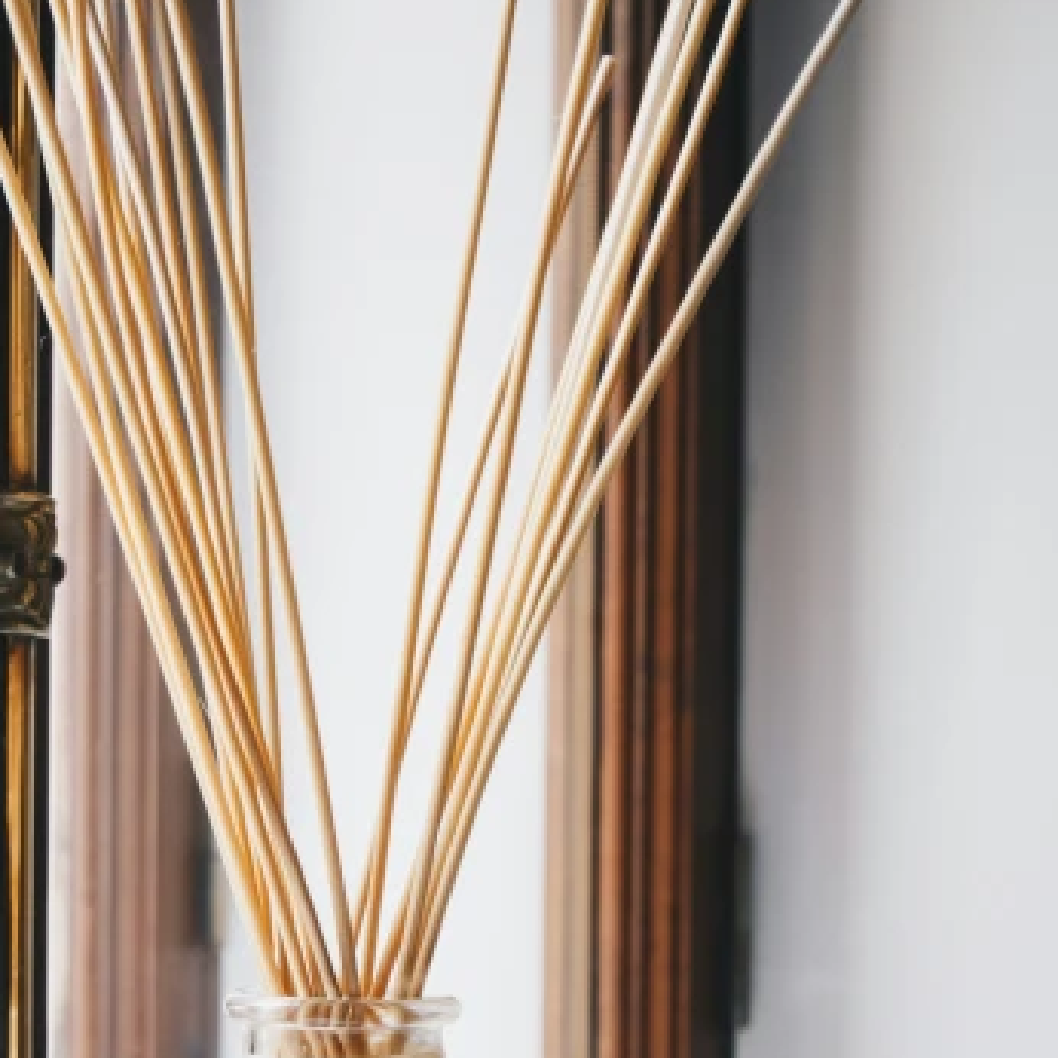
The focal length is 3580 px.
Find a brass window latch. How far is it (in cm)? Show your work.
Position in the image: (22, 564)
Opposite edges: (22, 634), (25, 487)
Size in the image = √((25 - 22)² + (634 - 487)²) = 147 px
Actual size ≈ 3.0 cm
Distance = focal length · actual size / size in the image = 3580 · 3.0 / 147 = 73.1 cm
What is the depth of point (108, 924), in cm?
97.2
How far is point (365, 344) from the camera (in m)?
1.040
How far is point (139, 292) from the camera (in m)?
0.647
